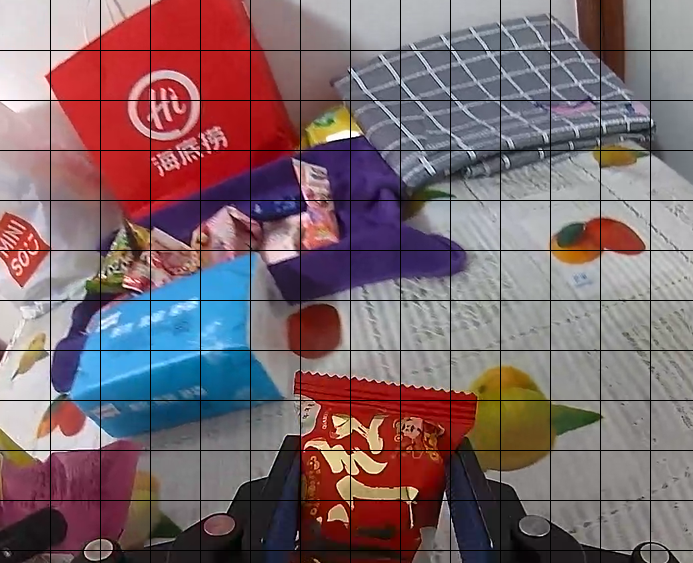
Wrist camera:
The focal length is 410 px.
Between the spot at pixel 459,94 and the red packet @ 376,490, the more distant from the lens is the spot at pixel 459,94.
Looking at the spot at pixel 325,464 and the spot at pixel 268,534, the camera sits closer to the spot at pixel 268,534.
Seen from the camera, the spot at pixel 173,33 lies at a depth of 0.35 m.
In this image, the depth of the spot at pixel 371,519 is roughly 0.09 m.
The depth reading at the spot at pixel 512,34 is 0.45 m.
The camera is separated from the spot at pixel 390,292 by 0.29 m.
